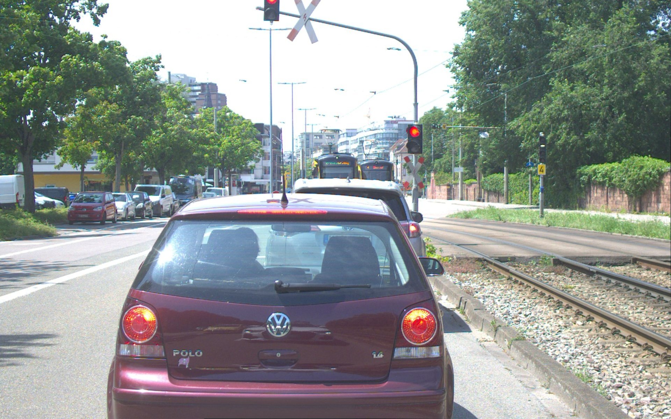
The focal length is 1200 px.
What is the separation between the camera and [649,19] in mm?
69759

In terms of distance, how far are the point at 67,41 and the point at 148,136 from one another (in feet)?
75.5

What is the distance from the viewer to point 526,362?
10.8 metres

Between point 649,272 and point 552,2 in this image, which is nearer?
point 649,272

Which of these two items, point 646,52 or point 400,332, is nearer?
point 400,332

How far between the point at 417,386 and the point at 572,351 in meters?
6.48

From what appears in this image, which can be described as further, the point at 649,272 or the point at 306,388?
the point at 649,272

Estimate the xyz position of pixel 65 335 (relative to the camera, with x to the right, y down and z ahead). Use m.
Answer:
(-2.72, 1.32, 12.16)

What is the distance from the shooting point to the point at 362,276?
18.5 ft

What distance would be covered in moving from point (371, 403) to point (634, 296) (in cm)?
1278

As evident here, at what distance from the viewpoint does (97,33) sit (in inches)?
1938

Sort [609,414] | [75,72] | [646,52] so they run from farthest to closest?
1. [646,52]
2. [75,72]
3. [609,414]

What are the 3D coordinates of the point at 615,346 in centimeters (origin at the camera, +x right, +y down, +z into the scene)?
(278, 138, 1176)

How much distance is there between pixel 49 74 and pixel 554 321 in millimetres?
36253

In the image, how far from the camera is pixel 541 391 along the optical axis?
9.35 metres

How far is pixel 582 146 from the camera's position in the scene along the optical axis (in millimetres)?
68384

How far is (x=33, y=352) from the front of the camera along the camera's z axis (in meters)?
11.0

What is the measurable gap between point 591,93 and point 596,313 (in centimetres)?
5376

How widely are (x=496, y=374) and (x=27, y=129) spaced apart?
46.0 m

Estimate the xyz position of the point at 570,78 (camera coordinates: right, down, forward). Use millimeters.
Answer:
(13865, -7401, 70074)

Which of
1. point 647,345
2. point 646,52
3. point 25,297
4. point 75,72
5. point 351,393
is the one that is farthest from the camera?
point 646,52

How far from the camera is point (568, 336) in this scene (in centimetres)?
1260

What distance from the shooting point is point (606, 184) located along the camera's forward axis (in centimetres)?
6544
